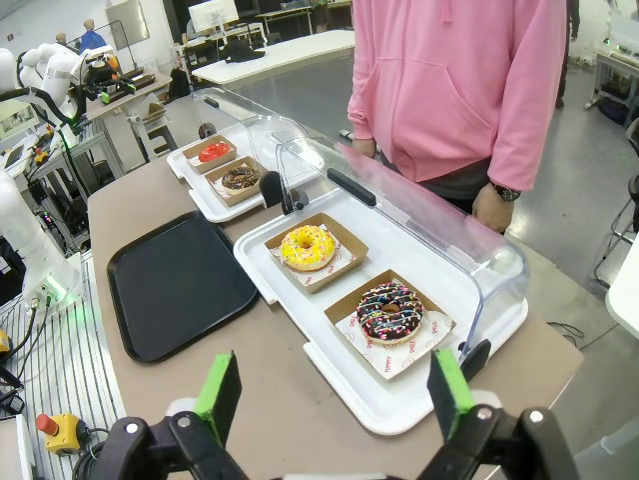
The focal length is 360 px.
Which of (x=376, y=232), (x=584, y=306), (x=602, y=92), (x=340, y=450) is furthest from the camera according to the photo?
(x=602, y=92)

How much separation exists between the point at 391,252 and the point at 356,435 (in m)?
0.308

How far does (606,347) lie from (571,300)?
0.279 meters

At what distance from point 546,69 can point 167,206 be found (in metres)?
0.913

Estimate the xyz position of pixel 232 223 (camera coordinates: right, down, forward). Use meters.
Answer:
(-0.181, -0.062, 0.791)

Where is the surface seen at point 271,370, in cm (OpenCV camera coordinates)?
(-6.0, 16.8, 49.3)

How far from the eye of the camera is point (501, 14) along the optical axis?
1.322 ft

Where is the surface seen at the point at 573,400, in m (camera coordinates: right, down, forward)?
(0.949, 0.544, 1.011)

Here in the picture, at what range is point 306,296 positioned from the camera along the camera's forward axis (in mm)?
573

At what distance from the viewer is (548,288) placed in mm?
1385

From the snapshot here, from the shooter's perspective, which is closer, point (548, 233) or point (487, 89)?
point (487, 89)

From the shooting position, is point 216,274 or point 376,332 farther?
point 216,274

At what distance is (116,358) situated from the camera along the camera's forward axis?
22.78 inches

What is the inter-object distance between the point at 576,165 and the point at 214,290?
2.347m

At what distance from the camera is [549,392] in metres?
0.373

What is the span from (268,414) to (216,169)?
701mm

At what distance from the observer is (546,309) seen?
1.320m

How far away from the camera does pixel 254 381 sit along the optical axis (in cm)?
48.6

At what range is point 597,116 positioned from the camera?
2.263m

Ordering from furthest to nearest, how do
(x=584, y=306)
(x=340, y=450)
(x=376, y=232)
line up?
(x=584, y=306)
(x=376, y=232)
(x=340, y=450)

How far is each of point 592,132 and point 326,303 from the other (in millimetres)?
2813

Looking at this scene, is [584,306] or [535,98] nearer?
[535,98]

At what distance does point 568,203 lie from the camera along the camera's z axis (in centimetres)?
169.3
